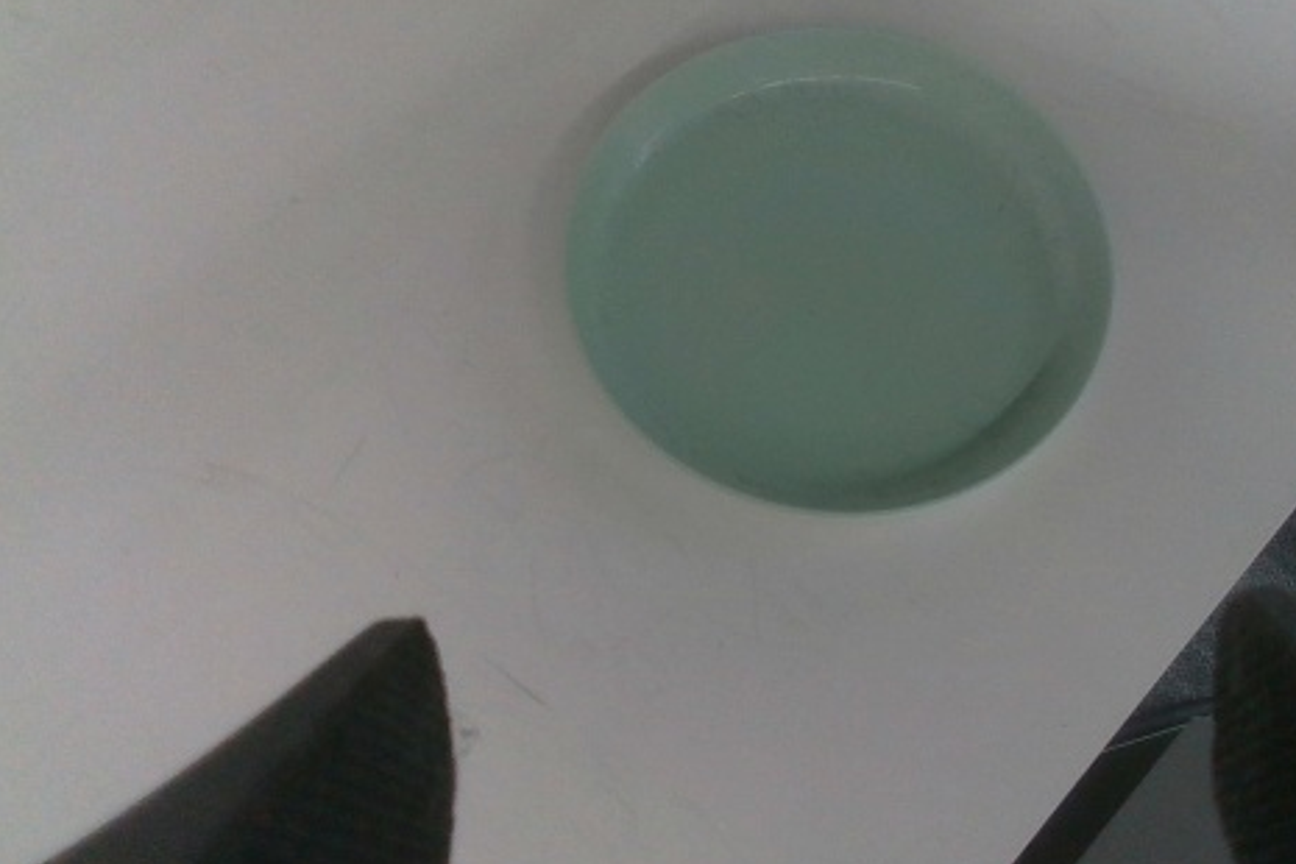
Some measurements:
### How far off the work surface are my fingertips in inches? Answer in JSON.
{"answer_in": 10.5}

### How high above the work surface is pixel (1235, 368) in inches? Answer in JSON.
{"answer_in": 0.0}

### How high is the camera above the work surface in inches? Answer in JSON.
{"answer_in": 15.2}

